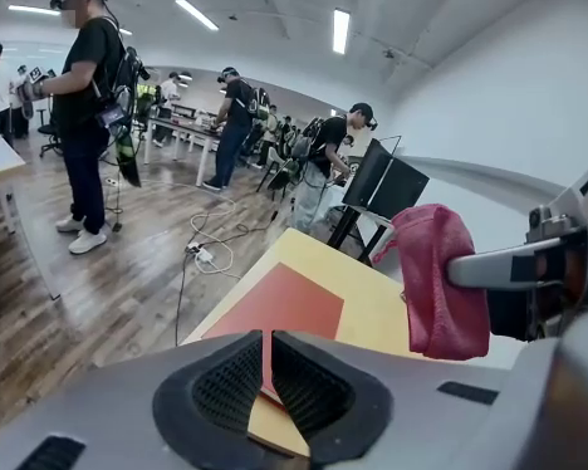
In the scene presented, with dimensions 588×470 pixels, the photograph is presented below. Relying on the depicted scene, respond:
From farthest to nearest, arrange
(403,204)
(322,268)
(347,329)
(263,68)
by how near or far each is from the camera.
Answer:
1. (263,68)
2. (403,204)
3. (322,268)
4. (347,329)

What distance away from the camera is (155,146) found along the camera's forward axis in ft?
10.653

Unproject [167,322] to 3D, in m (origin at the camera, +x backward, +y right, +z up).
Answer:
(-0.836, -0.672, -0.484)

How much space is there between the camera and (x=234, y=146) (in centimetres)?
224.5

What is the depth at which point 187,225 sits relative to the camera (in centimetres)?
159.5

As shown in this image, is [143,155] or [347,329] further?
[143,155]

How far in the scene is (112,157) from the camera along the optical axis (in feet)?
6.540

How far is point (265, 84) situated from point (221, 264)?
4.610 metres

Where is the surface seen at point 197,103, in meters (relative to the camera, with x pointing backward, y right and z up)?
(-4.161, -2.528, 3.660)

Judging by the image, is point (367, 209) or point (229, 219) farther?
point (229, 219)

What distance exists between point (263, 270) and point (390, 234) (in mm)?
1986

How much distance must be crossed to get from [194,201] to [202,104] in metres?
4.037

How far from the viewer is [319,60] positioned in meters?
3.378

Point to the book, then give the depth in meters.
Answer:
(284, 302), 0.345 meters

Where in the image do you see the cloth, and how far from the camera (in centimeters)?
(434, 282), 15.0 centimeters

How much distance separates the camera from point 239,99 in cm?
196.0

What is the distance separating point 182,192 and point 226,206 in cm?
59.3

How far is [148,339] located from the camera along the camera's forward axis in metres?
0.711

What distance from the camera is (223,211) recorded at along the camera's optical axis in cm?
208.4
